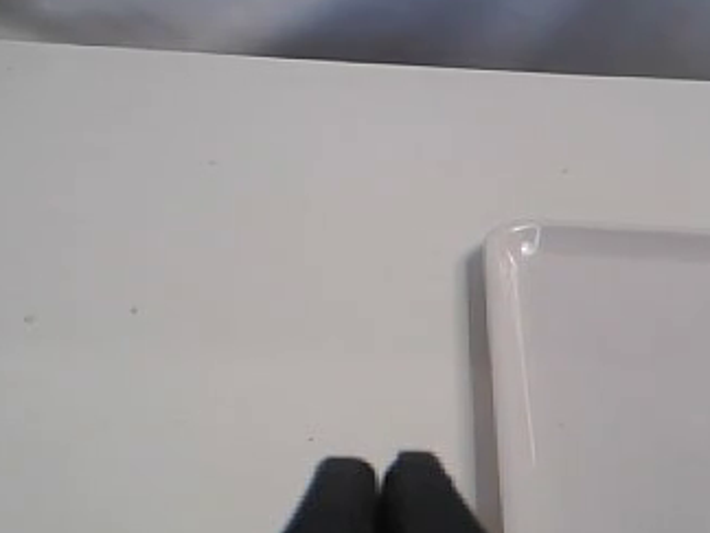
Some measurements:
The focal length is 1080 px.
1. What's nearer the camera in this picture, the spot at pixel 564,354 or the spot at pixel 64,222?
the spot at pixel 564,354
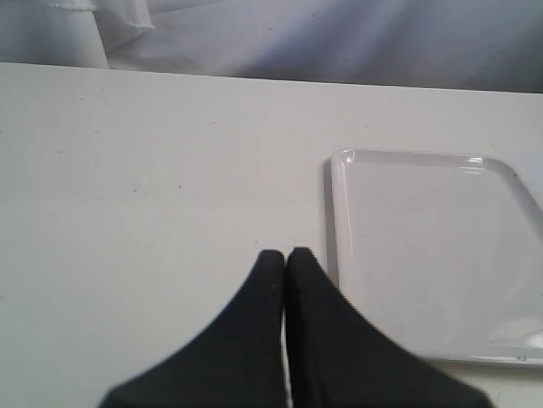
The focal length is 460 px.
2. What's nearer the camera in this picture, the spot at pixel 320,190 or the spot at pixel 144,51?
the spot at pixel 320,190
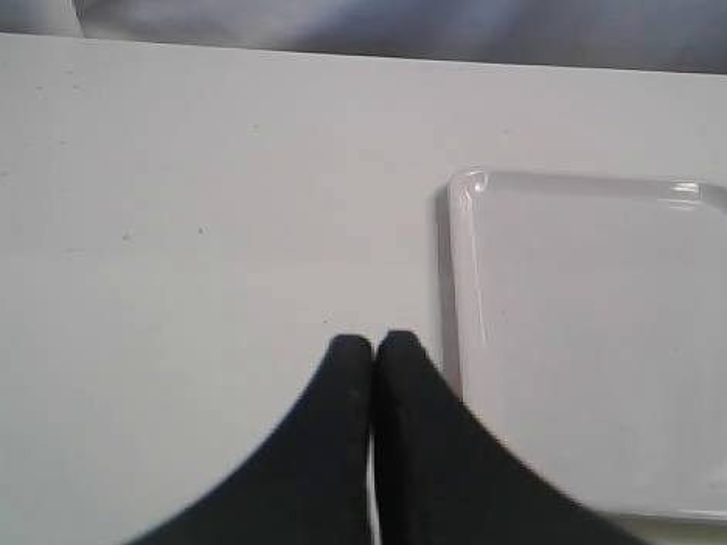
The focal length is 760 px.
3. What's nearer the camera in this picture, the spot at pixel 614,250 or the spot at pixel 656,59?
the spot at pixel 614,250
